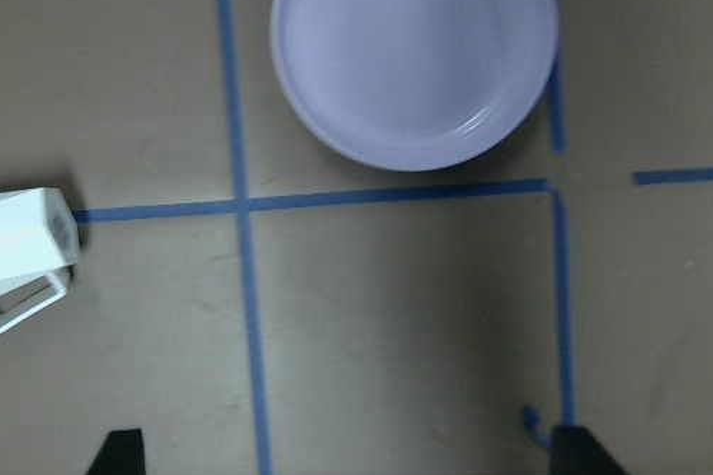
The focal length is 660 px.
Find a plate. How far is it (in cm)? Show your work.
Location: (414, 27)
Endpoints: (271, 27), (557, 27)
Size in pixels = 557 - 271 = 286 px
Physical size: about 20.2 cm
Distance = focal length * physical size / size in pixels = 660 * 20.2 / 286 = 46.6 cm
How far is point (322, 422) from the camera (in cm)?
52.2
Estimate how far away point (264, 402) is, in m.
0.521
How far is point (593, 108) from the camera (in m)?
0.493
